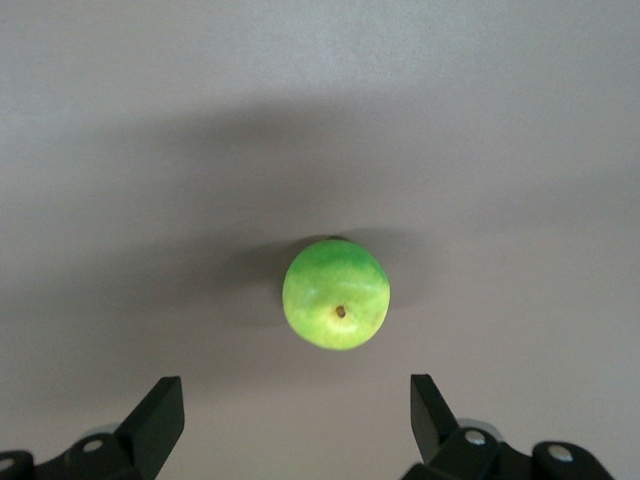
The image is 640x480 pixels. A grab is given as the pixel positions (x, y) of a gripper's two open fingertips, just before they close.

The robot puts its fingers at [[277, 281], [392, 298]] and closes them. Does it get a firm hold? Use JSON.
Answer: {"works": true}

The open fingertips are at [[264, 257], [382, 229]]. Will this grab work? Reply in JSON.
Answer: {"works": false, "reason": "slips"}

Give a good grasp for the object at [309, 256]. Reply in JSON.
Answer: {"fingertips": [[277, 297], [394, 281]]}

